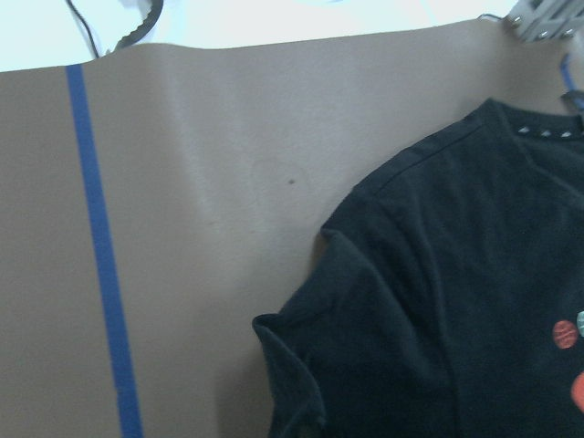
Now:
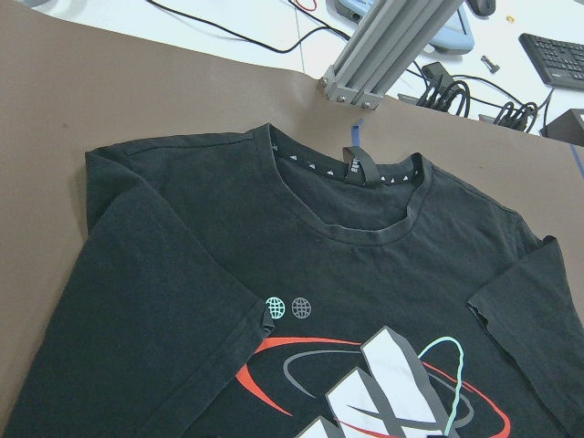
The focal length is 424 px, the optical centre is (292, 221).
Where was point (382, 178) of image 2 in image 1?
out of view
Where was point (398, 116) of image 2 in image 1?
out of view
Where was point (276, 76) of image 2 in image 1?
[461, 32]
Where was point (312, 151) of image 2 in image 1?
[539, 114]
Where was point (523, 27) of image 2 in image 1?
out of view
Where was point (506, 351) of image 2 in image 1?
out of view
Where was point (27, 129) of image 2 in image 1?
[261, 200]
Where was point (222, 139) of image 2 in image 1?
[448, 136]
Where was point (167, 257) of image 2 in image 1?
[469, 304]
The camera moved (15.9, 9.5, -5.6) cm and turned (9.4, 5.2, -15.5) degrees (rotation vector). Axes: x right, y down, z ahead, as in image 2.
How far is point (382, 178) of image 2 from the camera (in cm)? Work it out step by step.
Same point in image 1: out of view, so can't triangulate
Depth ≈ 44.5 cm
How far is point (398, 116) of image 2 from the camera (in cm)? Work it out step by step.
Same point in image 1: out of view, so can't triangulate
Depth ≈ 51.0 cm
